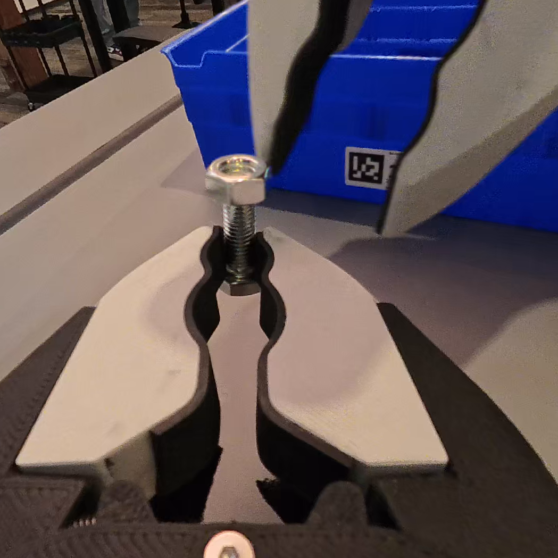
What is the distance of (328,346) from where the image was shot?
0.09 m

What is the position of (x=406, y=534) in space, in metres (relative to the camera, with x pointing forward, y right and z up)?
(0.059, 0.016, -0.033)

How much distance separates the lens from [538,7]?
0.274 feet

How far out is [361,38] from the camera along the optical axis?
1.334 feet

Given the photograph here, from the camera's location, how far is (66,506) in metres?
0.06

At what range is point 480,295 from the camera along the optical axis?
9.59 inches

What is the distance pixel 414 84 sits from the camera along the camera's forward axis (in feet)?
0.76

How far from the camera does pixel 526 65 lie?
0.288ft

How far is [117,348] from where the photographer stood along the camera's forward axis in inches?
3.21

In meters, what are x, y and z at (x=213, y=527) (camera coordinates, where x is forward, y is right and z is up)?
(0.054, -0.009, -0.031)

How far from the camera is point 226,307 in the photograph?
0.24 metres
